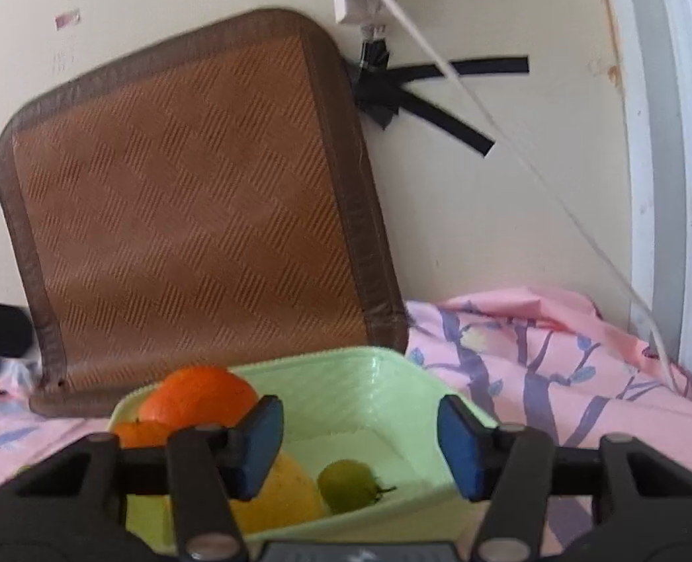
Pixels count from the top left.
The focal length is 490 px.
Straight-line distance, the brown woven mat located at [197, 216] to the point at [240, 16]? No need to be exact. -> 0.19 meters.
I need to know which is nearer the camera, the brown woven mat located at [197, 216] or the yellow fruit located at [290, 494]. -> The yellow fruit.
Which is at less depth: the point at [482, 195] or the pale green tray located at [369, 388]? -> The pale green tray located at [369, 388].
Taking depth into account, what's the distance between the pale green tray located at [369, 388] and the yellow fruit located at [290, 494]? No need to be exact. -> 0.14 meters.
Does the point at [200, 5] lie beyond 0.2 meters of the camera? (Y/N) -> Y.
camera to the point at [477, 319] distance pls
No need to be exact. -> 0.43 meters.
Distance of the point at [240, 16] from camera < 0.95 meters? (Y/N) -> Y.
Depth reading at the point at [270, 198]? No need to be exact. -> 0.43 meters.
